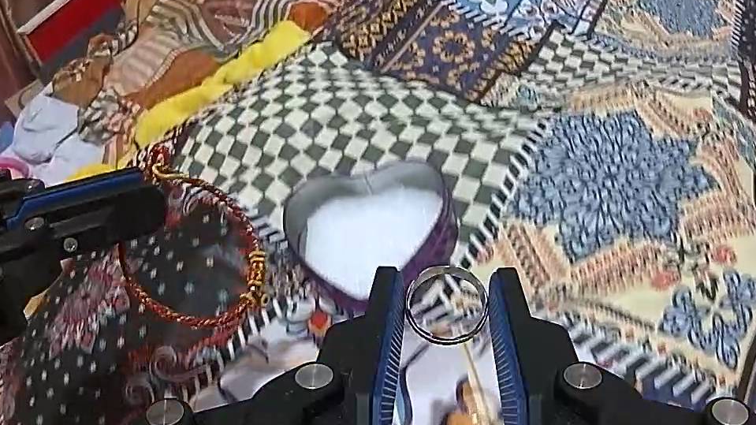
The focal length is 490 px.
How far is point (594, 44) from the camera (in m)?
0.490
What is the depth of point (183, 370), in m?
0.231
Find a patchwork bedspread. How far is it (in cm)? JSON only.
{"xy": [652, 147], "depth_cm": 31.8}
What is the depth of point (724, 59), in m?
0.442
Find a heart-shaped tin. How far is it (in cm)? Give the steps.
Position in the image: (368, 231)
Edge pixels: (301, 265), (443, 179)
Span in the image = sqrt((443 - 301)**2 + (265 - 179)**2) = 166 px
True span ~ 9.7 cm
Depth = focal length * true span / span in the image = 490 * 9.7 / 166 = 28.6 cm
